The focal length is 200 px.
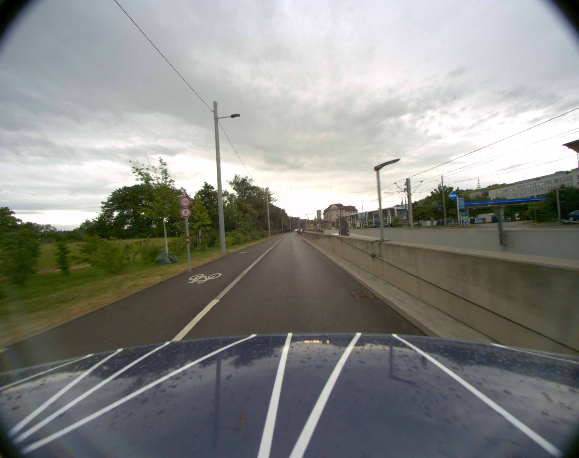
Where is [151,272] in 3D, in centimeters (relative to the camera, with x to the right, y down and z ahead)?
(-620, 183, 904)

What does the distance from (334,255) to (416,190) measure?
22407 millimetres

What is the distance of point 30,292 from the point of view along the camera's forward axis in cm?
677

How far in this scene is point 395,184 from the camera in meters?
26.9

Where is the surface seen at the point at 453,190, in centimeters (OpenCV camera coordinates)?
(3895, -967, 4863)

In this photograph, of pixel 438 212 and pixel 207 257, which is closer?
pixel 207 257

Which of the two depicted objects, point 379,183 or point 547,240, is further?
point 547,240

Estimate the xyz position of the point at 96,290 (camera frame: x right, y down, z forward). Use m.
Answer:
(-6.12, 1.86, 6.41)

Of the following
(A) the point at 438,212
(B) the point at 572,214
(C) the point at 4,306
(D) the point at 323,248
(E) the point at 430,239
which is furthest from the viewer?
(A) the point at 438,212

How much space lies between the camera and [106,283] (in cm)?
737

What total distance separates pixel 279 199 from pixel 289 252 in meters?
65.9

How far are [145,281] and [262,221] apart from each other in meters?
54.0

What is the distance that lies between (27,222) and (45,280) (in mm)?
81240

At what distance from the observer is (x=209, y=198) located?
26343 mm

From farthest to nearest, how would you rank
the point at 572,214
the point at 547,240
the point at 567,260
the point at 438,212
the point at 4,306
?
the point at 438,212 → the point at 572,214 → the point at 547,240 → the point at 567,260 → the point at 4,306

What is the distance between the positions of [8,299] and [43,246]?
17.7 ft

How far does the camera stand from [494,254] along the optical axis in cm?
1175

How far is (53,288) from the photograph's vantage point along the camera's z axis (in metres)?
7.18

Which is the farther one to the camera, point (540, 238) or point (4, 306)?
point (540, 238)

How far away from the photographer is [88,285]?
721cm

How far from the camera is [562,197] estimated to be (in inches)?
1185

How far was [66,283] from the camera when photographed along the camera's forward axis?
25.9 feet

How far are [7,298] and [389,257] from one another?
10.2 meters
